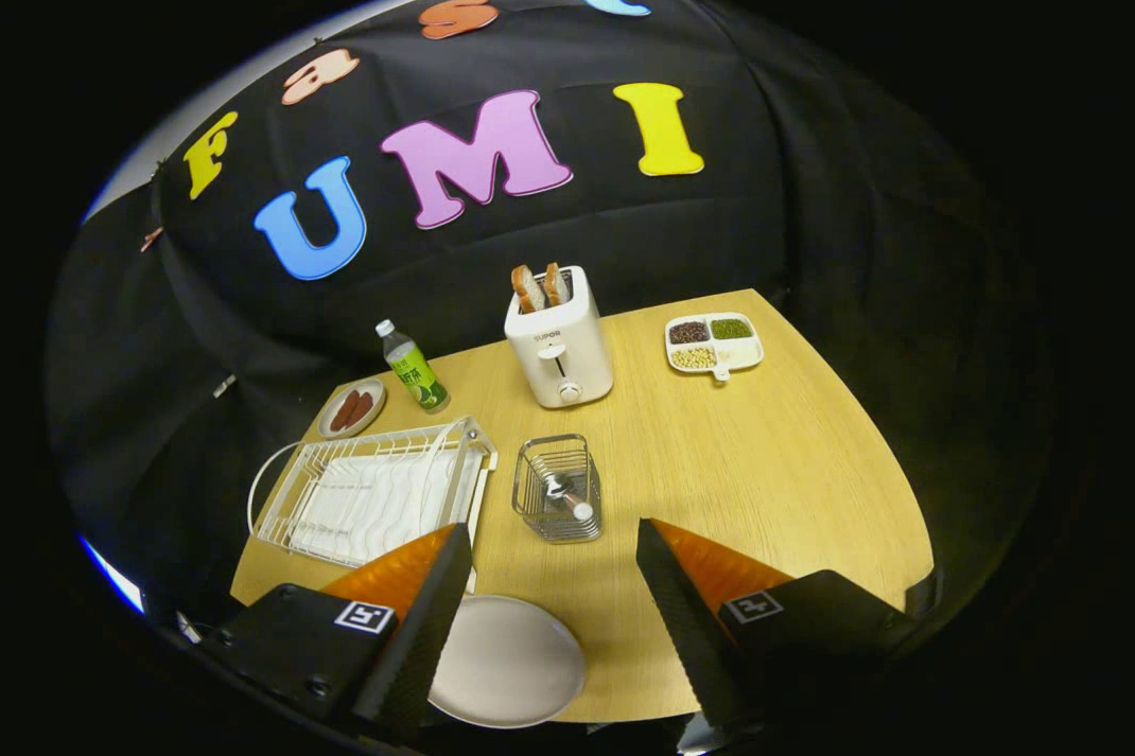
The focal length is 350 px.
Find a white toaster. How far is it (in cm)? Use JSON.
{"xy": [556, 337], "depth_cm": 43.1}
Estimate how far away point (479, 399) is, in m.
0.61
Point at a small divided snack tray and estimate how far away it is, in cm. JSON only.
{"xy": [711, 340], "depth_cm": 50.1}
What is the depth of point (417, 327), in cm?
83.4
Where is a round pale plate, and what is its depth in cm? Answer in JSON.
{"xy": [371, 385], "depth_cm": 78.3}
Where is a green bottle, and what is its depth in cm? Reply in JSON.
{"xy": [404, 356], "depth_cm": 54.9}
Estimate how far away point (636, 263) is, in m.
0.72
